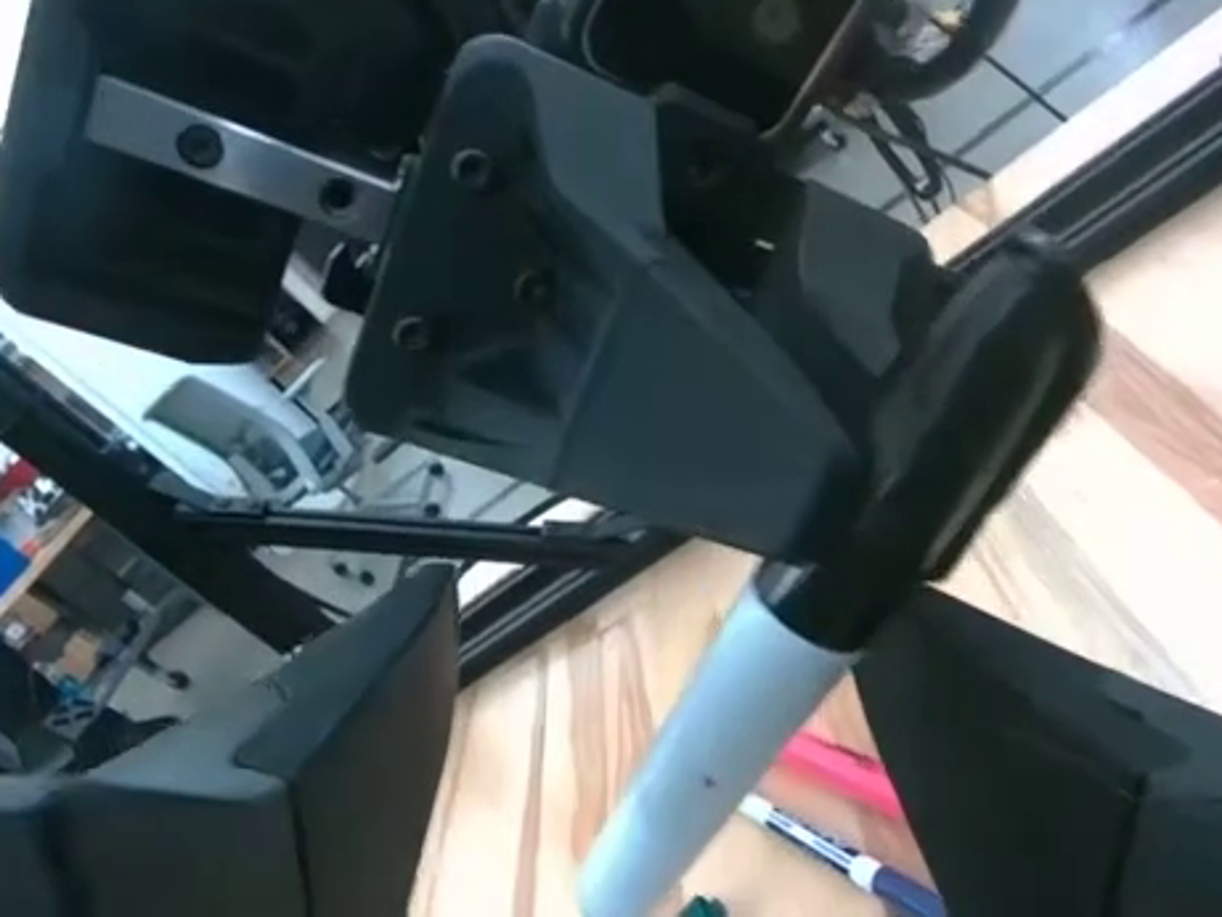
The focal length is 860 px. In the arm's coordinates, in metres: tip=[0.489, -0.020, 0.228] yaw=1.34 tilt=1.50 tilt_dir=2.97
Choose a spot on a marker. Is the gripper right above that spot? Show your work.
Marker: pixel (870, 875)
Where the gripper would land: (653, 591)
Offset right in the picture ≈ -0.053 m, ignoring height (the point only appears right of the landing spot because of the viewpoint)
Offset up in the picture ≈ 0.124 m, ignoring height (the point only appears below the landing spot because of the viewpoint)
Picture right, in the arm's axes = (cos(yaw), sin(yaw)) = (cos(1.34), sin(1.34)) = (0.229, 0.973)
Picture up, in the arm's axes = (-sin(yaw), cos(yaw)) = (-0.973, 0.229)
Move = offset right × picture right + offset up × picture up = -0.053 × (0.229, 0.973) + 0.124 × (-0.973, 0.229) = (-0.133, -0.023) m
Target = tip + move = (0.489, -0.020) + (-0.133, -0.023) = (0.356, -0.043) m
Length of the move = √((-0.133)² + (-0.023)²) = 0.135 m
Lined up (within 0.02 m)? 0.135 ≥ 0.02, so no
